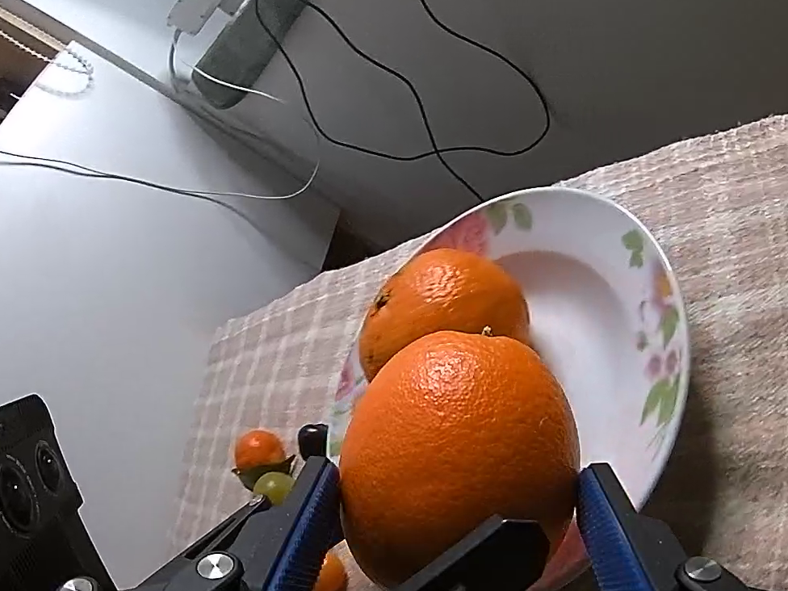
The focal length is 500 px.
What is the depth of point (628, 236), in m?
0.17
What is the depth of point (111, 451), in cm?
46.7
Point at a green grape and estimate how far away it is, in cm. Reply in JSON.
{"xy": [272, 484], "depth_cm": 28.9}
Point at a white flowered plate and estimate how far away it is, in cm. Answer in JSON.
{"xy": [609, 324], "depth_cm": 18.3}
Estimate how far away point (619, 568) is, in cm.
8.4
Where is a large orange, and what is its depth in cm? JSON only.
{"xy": [460, 433], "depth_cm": 10.7}
